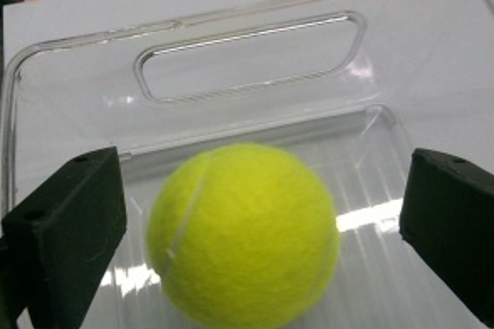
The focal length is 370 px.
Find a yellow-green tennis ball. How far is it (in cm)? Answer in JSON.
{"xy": [244, 234], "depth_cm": 10.1}
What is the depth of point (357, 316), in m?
0.154
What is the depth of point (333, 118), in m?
0.188
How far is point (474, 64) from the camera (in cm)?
19.9
